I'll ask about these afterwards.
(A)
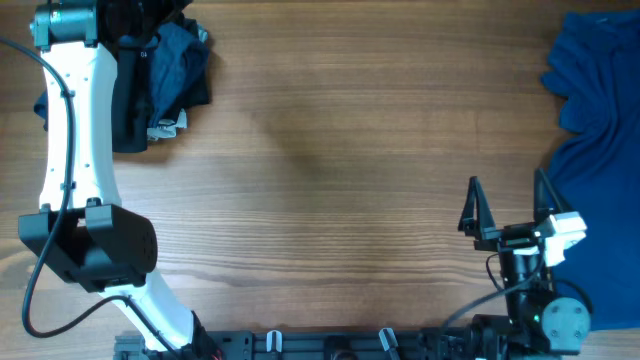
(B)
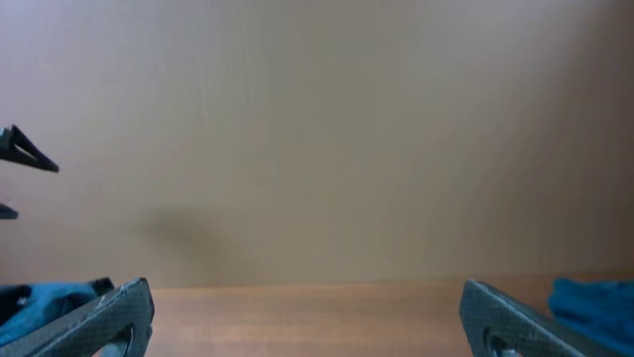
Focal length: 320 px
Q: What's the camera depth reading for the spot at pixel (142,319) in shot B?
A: 0.088 meters
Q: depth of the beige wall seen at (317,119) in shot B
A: 0.579 meters
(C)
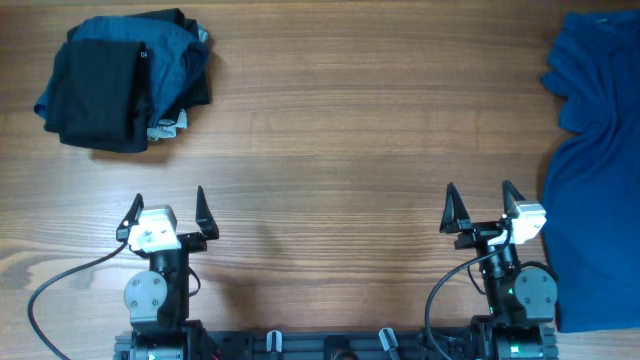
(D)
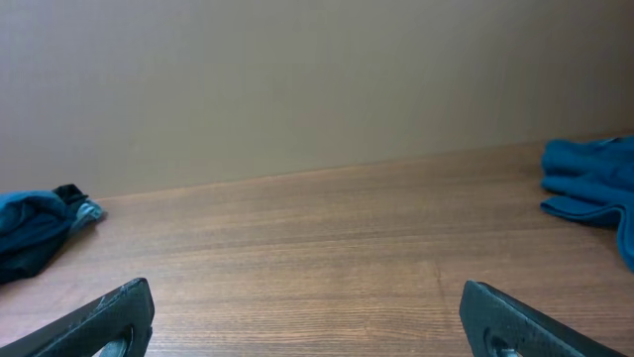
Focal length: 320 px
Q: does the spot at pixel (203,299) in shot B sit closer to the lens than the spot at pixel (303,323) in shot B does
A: no
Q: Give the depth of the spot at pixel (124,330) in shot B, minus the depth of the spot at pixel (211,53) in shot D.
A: -0.458 meters
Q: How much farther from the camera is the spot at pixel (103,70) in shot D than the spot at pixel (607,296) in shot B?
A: 0.095 meters
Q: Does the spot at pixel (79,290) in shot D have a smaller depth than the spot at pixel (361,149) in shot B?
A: yes
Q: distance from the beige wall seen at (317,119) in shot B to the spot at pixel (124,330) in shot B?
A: 0.522 meters
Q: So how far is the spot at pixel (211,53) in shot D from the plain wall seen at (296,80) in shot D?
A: 0.150 meters
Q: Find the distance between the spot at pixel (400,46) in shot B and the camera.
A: 0.523 meters
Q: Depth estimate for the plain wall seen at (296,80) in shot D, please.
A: 0.546 meters
